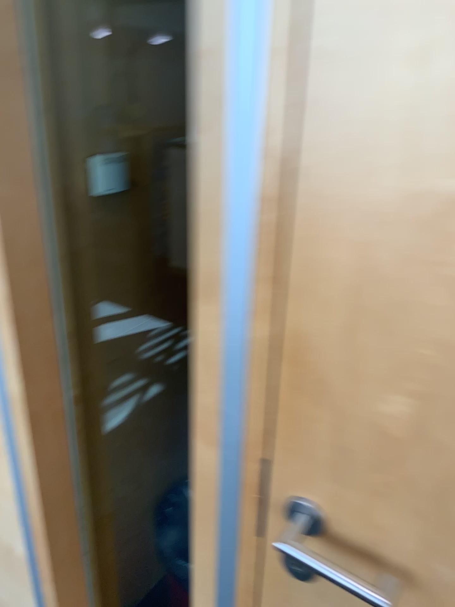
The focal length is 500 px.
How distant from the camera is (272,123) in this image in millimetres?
512

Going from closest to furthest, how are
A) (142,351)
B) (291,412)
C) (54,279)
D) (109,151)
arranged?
1. (291,412)
2. (54,279)
3. (109,151)
4. (142,351)

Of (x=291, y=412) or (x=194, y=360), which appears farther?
(x=194, y=360)

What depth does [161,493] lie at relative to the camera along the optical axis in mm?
1631

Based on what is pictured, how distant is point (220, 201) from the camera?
0.59 metres

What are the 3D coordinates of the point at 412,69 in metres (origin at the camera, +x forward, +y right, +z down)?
(0.43, 0.16, -0.19)

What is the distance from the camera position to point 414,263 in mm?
475

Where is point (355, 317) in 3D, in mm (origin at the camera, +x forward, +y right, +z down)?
(529, 136, 22)

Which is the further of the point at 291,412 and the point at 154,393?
the point at 154,393

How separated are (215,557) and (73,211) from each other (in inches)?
27.6

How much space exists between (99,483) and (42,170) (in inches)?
32.5

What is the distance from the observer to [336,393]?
57cm

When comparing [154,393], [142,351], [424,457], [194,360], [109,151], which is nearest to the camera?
[424,457]

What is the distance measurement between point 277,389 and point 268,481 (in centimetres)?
15

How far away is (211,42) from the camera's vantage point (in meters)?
1.14

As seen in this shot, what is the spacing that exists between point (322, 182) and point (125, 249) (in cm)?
79

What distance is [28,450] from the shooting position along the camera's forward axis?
1.07 metres

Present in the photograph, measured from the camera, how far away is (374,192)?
476 millimetres

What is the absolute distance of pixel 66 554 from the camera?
1228 mm

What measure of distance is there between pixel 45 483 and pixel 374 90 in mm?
1052

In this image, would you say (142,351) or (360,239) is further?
(142,351)

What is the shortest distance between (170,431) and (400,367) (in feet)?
3.85

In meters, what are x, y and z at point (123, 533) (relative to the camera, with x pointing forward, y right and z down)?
(1.47, -0.30, 0.69)
